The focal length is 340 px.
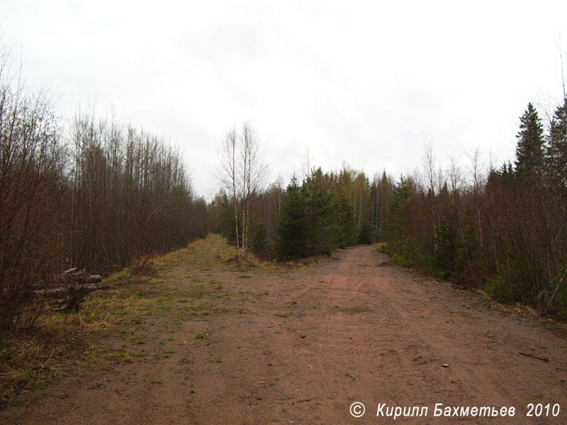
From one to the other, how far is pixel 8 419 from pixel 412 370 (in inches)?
179

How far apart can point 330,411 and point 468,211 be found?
1327 centimetres

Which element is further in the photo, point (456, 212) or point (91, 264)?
point (91, 264)

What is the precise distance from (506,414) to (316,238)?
2168 centimetres

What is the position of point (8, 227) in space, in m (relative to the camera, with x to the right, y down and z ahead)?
(-3.87, 0.20, 4.83)

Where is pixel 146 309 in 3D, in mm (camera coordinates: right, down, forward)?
(-3385, 2405, 8461)

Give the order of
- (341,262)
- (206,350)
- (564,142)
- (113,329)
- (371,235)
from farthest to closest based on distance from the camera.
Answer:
(371,235), (341,262), (564,142), (113,329), (206,350)

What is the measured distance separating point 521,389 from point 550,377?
704 millimetres

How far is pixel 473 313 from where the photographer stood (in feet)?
26.7

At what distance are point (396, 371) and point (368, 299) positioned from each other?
5490 mm

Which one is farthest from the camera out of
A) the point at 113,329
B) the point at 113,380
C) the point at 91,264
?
the point at 91,264

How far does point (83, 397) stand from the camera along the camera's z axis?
3.83 metres

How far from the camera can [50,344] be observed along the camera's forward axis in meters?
5.22

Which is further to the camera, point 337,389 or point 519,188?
point 519,188

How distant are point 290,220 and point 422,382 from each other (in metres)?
18.0

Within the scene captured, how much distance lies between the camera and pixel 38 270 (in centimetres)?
554

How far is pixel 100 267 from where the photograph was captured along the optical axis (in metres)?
19.7

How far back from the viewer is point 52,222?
6.30m

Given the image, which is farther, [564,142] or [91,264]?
[91,264]

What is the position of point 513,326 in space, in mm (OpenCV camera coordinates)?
(4583, 2267, 6832)

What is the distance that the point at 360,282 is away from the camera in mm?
13648

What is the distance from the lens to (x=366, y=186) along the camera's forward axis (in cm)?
6781

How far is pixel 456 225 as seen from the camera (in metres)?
15.7
